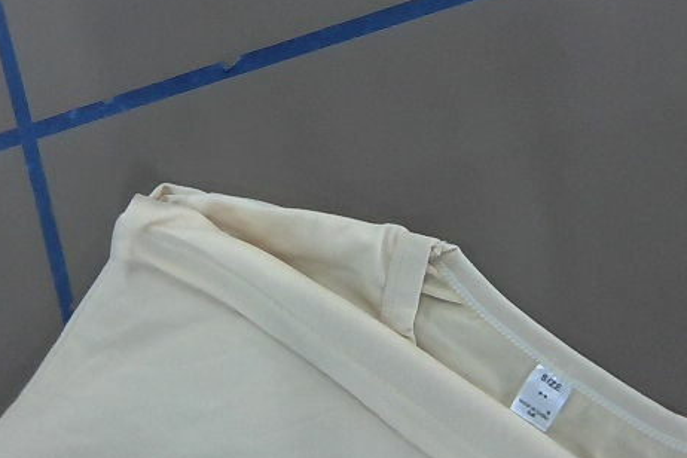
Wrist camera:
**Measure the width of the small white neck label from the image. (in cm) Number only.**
2

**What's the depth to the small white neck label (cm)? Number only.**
33

